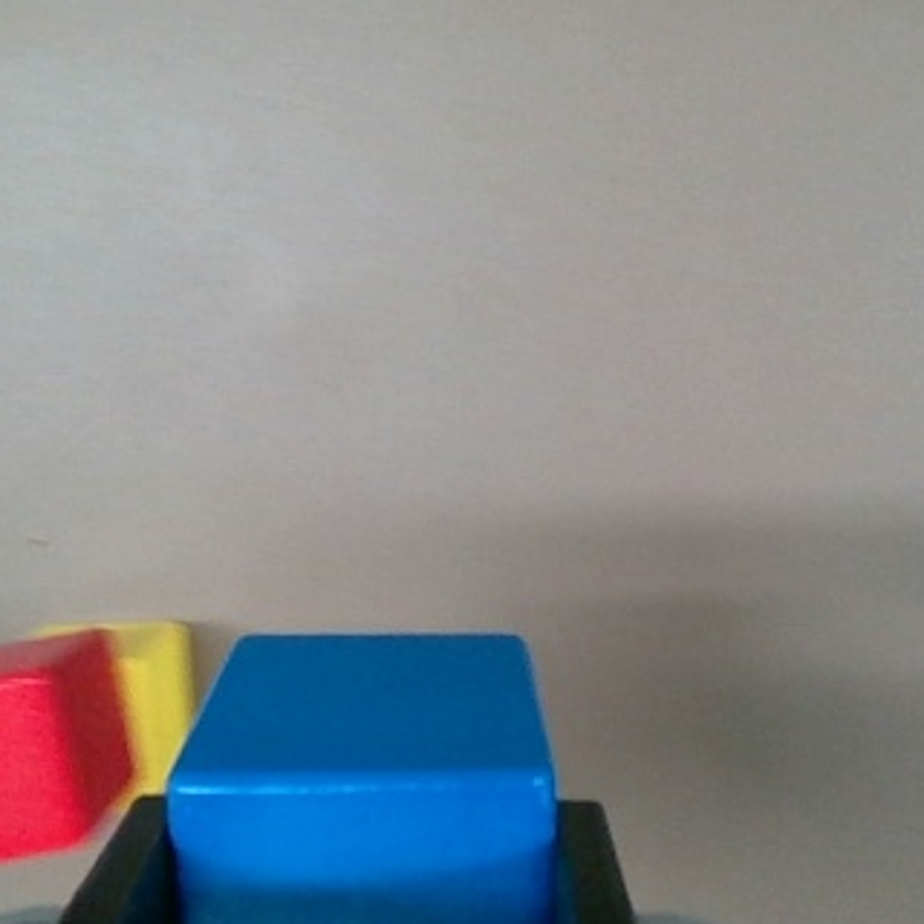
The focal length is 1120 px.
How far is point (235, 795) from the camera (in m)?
0.14
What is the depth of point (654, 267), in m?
0.37
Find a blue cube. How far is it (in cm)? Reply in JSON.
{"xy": [365, 801], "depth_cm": 13.8}
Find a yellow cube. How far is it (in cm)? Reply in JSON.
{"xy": [160, 680], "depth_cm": 35.5}
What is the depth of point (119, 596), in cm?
38.4
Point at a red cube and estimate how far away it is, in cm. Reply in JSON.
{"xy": [1, 755], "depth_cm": 28.0}
